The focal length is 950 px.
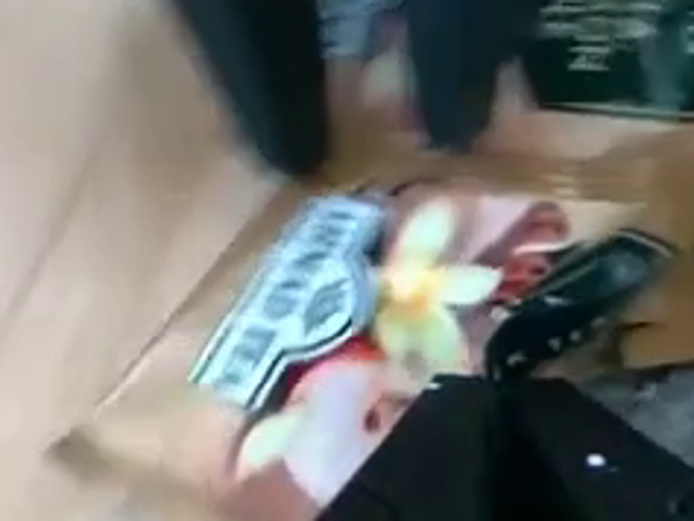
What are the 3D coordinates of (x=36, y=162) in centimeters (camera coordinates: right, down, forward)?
(-5.5, -1.8, 17.3)

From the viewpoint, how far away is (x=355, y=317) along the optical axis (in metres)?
0.125

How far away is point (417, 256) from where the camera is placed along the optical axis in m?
0.126

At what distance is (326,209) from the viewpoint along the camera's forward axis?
0.139m

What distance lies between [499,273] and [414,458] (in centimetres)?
4.3

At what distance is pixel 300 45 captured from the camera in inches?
5.83

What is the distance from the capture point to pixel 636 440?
0.276 feet

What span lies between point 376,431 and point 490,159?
41 mm

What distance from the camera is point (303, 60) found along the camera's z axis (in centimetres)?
14.8

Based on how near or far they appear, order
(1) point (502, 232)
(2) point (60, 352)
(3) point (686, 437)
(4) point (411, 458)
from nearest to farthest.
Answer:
(4) point (411, 458) → (3) point (686, 437) → (1) point (502, 232) → (2) point (60, 352)

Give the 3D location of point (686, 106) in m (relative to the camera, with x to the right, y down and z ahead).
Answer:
(0.045, -0.020, 0.123)

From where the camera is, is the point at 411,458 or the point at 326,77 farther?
the point at 326,77

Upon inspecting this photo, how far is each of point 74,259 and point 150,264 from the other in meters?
0.015

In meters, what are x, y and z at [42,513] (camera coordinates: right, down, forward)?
(-0.042, 0.035, 0.134)

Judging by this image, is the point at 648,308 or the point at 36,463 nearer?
the point at 648,308

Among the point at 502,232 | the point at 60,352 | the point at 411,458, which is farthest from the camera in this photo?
the point at 60,352

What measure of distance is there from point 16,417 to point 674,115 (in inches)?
4.08

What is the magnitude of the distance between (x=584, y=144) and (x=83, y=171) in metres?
0.088

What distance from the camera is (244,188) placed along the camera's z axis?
0.494 ft

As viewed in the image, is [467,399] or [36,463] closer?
[467,399]

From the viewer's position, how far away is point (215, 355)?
0.132m

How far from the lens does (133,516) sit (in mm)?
127

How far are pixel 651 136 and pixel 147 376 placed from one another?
76mm
